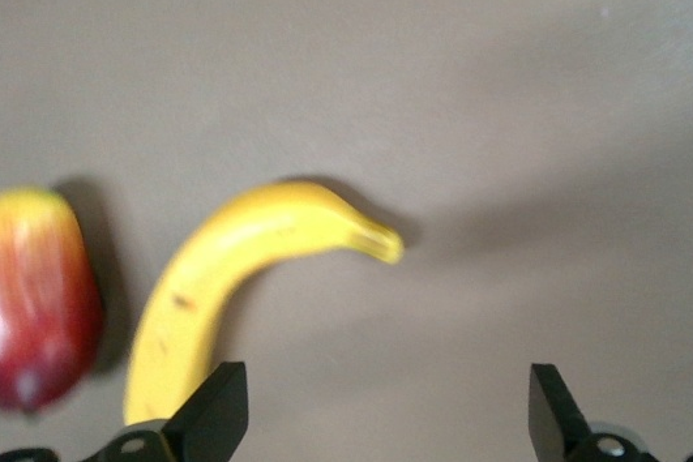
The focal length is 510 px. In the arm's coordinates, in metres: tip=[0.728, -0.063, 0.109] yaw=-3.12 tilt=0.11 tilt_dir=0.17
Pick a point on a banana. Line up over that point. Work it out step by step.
Banana: pixel (274, 222)
Where the gripper would land: (422, 294)
Offset right in the image: about -0.067 m
Offset up in the image: about 0.044 m
Image right, in the arm's axes = (cos(yaw), sin(yaw)) = (cos(-3.12), sin(-3.12)) = (-1.000, -0.022)
Image up, in the arm's axes = (-sin(yaw), cos(yaw)) = (0.022, -1.000)
Move = offset right * image right + offset up * image up = -0.067 * (-1.000, -0.022) + 0.044 * (0.022, -1.000) = (0.068, -0.043) m
New position = tip + move = (0.728, -0.063) + (0.068, -0.043) = (0.796, -0.106) m
Distance to move = sqrt(0.068^2 + (-0.043)^2) = 0.080 m
Lined up before moving (within 0.02 m)? 0.080 >= 0.02, so no
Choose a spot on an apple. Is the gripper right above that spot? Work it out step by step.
Apple: pixel (51, 319)
Where the gripper would land: (422, 294)
Offset right in the image: about -0.185 m
Offset up in the image: about -0.004 m
Image right, in the arm's axes = (cos(yaw), sin(yaw)) = (cos(-3.12), sin(-3.12)) = (-1.000, -0.022)
Image up, in the arm's axes = (-sin(yaw), cos(yaw)) = (0.022, -1.000)
Move = offset right * image right + offset up * image up = -0.185 * (-1.000, -0.022) + (-0.004) * (0.022, -1.000) = (0.185, 0.008) m
New position = tip + move = (0.728, -0.063) + (0.185, 0.008) = (0.913, -0.055) m
Distance to move = sqrt(0.185^2 + 0.008^2) = 0.185 m
Lined up (within 0.02 m)? 0.185 >= 0.02, so no
